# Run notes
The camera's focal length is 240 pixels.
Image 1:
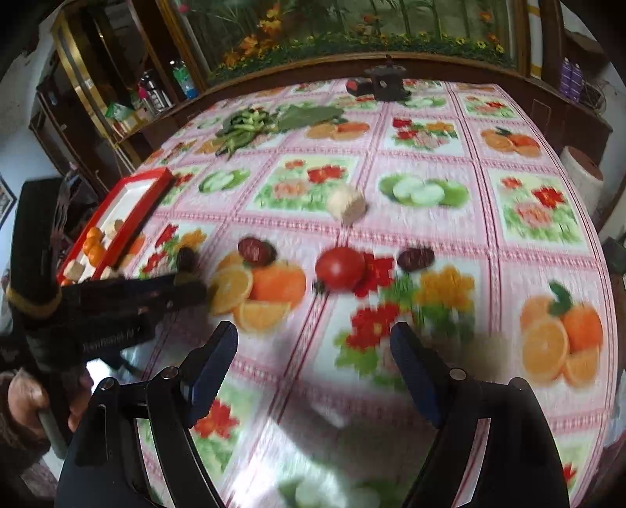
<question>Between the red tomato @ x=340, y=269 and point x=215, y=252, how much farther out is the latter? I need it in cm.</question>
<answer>roughly 7.1 cm</answer>
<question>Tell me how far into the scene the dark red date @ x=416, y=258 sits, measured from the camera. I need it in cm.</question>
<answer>roughly 14.8 cm</answer>
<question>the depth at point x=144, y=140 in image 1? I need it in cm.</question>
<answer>roughly 151.8 cm</answer>
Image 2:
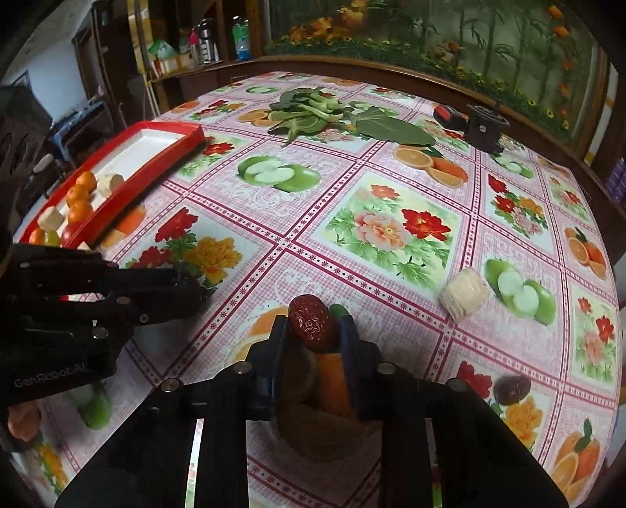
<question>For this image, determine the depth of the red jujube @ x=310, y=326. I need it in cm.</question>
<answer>roughly 11.2 cm</answer>
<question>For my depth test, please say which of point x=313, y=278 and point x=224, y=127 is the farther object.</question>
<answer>point x=224, y=127</answer>
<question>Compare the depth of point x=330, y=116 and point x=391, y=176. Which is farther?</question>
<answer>point x=330, y=116</answer>
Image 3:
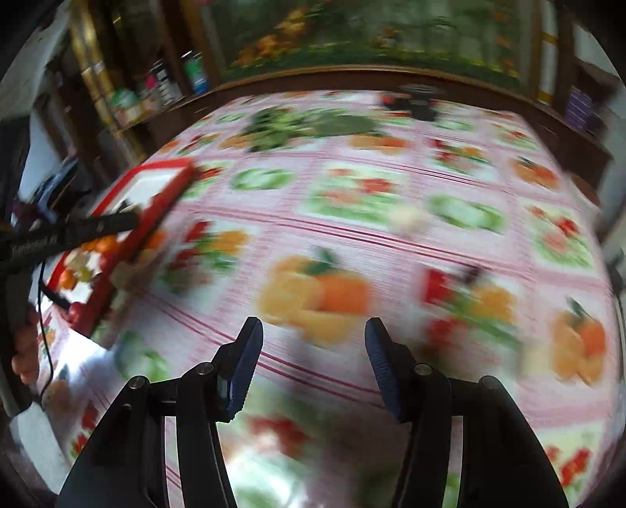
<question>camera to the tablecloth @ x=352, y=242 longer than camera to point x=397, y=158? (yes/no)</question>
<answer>no</answer>
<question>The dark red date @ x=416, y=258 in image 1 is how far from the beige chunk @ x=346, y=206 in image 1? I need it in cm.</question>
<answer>roughly 6.4 cm</answer>
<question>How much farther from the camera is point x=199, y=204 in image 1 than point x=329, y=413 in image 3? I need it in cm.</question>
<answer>14.4 cm</answer>
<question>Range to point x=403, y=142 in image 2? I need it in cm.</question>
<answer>roughly 24.9 cm</answer>
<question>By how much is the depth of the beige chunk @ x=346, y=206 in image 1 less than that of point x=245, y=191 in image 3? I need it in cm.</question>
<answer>9.7 cm</answer>
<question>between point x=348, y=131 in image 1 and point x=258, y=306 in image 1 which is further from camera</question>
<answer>point x=348, y=131 in image 1</answer>
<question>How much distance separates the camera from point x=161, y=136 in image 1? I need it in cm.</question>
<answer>roughly 127.8 cm</answer>
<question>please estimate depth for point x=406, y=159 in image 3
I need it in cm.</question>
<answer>roughly 26.9 cm</answer>
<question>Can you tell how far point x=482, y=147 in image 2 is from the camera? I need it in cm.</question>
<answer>roughly 26.4 cm</answer>
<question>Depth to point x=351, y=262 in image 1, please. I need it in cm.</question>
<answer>roughly 14.7 cm</answer>
